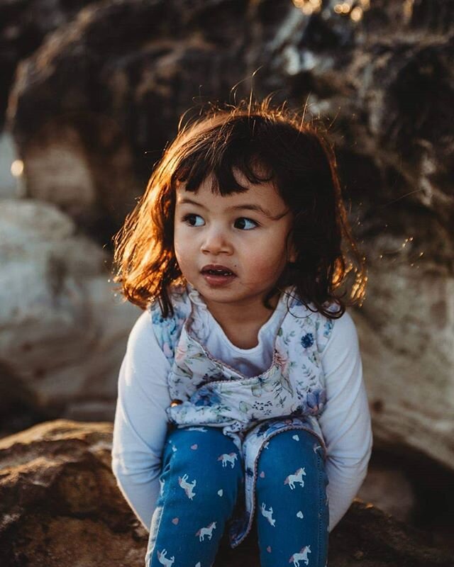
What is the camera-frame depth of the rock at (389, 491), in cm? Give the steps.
Edge pixels: (364, 480), (414, 504)
Real size parallel to the image plane ≈ 24.5 cm
Apparent size = √((414 − 364)² + (504 − 480)²) = 55 px
Focal length ≈ 700 px
Distance from the camera = focal length × real size / apparent size = 700 × 24.5 / 55 = 311.8 cm
